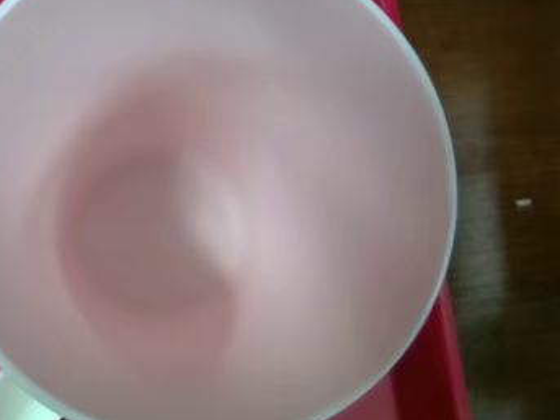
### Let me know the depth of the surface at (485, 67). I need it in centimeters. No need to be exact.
Estimated at 20 cm.

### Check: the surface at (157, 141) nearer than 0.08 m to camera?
no

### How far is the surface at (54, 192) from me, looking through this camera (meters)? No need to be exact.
Its depth is about 0.11 m.

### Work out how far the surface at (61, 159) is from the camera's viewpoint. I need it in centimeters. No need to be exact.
Roughly 11 cm.

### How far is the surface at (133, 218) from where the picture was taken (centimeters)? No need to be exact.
The surface at (133, 218) sits about 13 cm away.

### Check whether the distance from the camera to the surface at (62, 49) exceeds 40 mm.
yes

